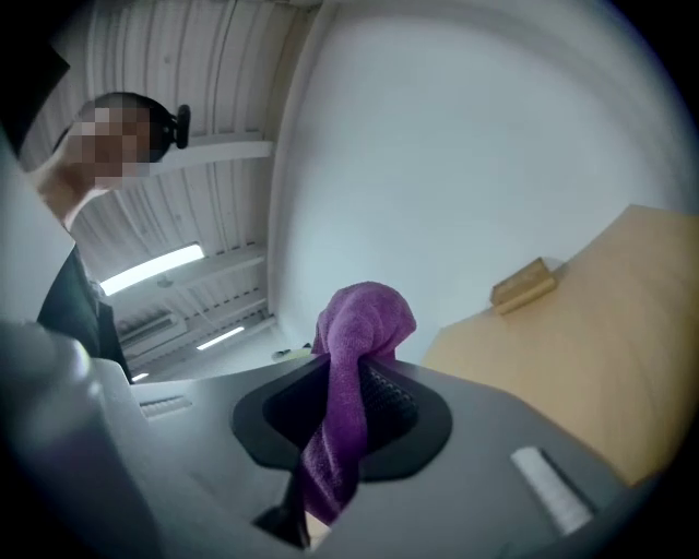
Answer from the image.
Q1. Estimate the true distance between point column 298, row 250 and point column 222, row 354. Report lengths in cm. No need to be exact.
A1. 355 cm

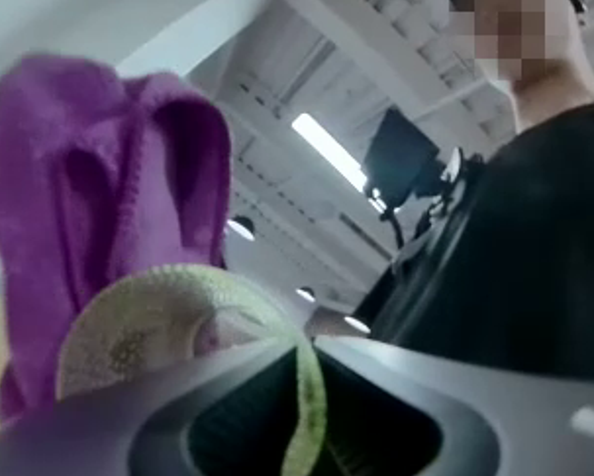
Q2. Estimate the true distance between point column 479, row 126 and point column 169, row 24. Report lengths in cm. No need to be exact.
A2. 203 cm

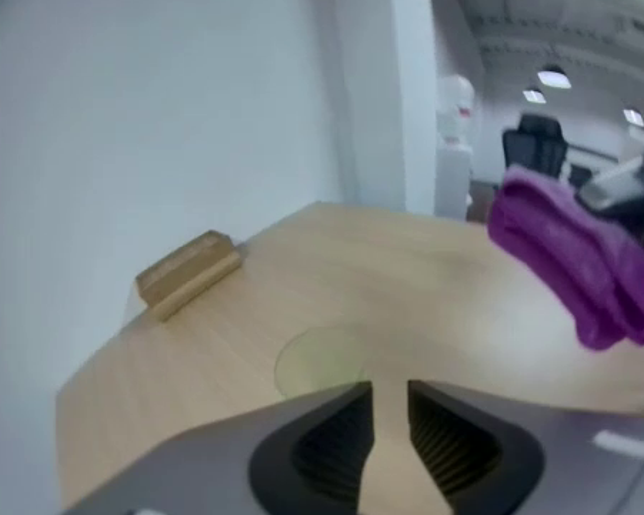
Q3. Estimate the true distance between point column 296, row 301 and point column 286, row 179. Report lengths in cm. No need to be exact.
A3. 50 cm

